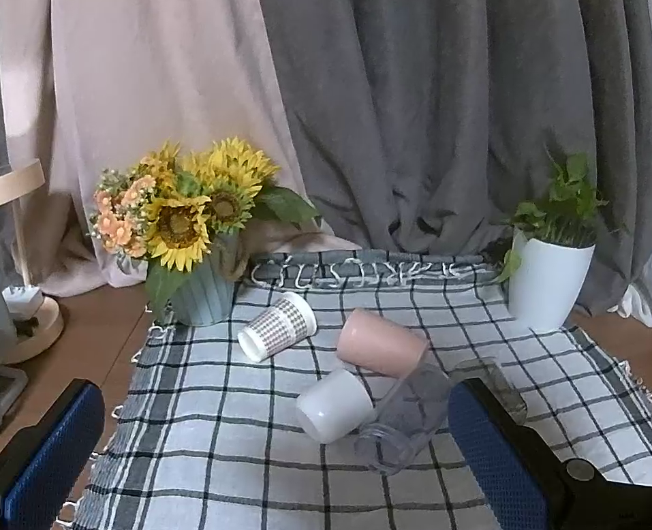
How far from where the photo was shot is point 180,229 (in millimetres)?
490

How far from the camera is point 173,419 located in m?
0.449

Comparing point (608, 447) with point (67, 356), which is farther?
point (67, 356)

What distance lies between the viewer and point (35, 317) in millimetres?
573

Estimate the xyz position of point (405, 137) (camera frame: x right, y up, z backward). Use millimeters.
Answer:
(134, 208, -657)

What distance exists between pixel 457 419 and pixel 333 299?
1.999 feet

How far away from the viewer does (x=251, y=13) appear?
0.595 meters

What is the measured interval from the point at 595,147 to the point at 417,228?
1.203 feet

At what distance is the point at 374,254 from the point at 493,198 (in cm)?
26.1

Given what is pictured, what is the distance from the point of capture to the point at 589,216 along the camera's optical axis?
529 mm

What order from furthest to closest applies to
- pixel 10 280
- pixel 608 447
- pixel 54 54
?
pixel 10 280 → pixel 54 54 → pixel 608 447

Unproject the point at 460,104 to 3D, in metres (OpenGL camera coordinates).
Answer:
(0.214, 0.246, -0.593)

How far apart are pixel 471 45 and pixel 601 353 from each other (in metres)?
0.507

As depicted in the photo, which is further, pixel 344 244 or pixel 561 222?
pixel 344 244

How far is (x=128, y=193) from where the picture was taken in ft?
1.555

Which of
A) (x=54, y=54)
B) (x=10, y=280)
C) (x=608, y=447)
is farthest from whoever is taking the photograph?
(x=10, y=280)

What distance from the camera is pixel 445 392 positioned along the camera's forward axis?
43.1 cm

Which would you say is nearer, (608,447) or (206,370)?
(608,447)

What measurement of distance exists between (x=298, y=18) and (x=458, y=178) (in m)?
0.361

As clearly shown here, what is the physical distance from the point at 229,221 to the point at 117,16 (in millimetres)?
391

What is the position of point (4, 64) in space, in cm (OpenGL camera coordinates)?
(-54.5, 35.5, -50.2)

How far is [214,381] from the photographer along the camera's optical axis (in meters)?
0.517

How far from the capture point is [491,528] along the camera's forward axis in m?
0.324
